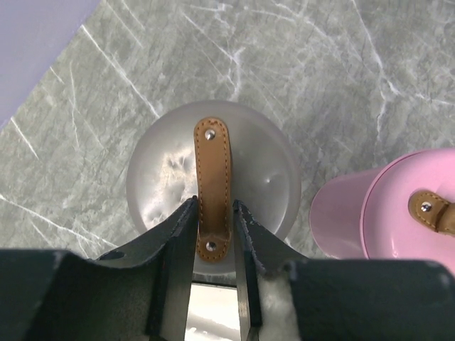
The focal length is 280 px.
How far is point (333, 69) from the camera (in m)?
0.343
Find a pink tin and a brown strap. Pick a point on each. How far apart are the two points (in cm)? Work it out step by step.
Pink tin: at (360, 219), depth: about 18.3 cm
Brown strap: at (212, 145), depth: about 15.3 cm
Offset in the image plane: about 10.7 cm
Depth offset = 18.3 - 15.3 = 3.0 cm
Distance = sqrt(offset in the image plane^2 + depth offset^2) = sqrt(10.7^2 + 3.0^2) = 11.1 cm
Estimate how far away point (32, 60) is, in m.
0.335
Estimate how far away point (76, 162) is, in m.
0.342
